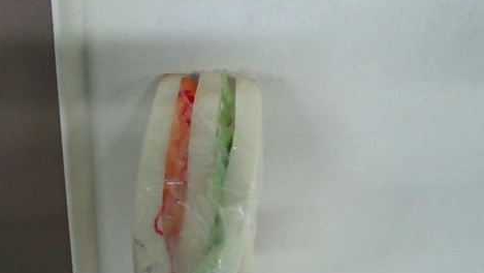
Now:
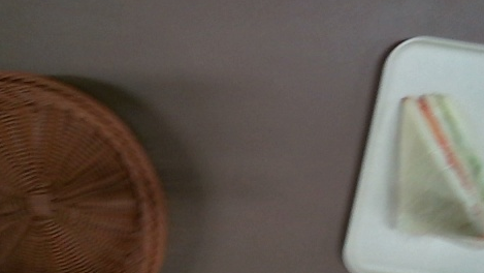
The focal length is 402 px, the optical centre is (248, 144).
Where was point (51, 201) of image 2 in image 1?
out of view
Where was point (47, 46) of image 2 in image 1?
out of view
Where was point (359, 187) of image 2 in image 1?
[80, 228]
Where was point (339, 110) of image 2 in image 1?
out of view
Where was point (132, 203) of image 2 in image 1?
out of view
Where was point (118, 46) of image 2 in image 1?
out of view
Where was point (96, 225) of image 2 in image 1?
out of view
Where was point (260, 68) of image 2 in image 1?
out of view
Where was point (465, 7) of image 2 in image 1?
out of view
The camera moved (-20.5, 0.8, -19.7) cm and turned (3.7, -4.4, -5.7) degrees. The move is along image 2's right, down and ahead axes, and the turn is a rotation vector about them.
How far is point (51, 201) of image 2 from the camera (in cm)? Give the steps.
Same point in image 1: out of view, so can't triangulate
Depth ≈ 43.9 cm
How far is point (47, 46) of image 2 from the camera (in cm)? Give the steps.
Same point in image 1: out of view, so can't triangulate
Depth ≈ 41.1 cm
